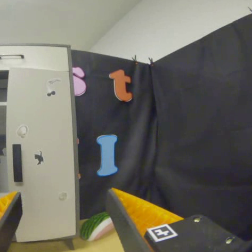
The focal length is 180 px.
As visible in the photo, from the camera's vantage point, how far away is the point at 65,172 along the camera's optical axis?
58.4 centimetres

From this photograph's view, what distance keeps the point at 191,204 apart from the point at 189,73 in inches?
40.18

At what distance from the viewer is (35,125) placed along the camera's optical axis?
1.802 ft

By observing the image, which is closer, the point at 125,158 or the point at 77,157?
the point at 77,157

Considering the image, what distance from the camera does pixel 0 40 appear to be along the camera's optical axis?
177.8 centimetres

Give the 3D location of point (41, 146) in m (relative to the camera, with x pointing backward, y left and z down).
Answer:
(-0.551, 0.296, 0.086)

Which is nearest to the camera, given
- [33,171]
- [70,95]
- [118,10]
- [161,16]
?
[33,171]

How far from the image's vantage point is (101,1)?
5.391 ft

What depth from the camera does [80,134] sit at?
1023 millimetres

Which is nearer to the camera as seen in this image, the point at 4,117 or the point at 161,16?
the point at 4,117

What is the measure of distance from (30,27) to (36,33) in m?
0.166

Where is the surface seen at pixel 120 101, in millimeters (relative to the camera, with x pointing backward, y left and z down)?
(-1227, 38, -193)

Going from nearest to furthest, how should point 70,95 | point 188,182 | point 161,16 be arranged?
point 70,95 → point 188,182 → point 161,16

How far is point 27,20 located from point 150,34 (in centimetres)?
160.8

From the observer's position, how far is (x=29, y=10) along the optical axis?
1.443 m

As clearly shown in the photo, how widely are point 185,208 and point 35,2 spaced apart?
2721mm

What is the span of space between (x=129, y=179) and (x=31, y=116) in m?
0.860

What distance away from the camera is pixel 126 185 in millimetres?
1154

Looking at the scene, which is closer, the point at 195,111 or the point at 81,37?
the point at 195,111

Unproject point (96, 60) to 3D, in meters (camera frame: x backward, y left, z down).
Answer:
(-1.196, 0.194, -0.559)

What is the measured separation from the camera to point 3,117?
2.267 feet

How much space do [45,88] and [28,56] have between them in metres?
0.189

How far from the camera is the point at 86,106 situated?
3.508 feet
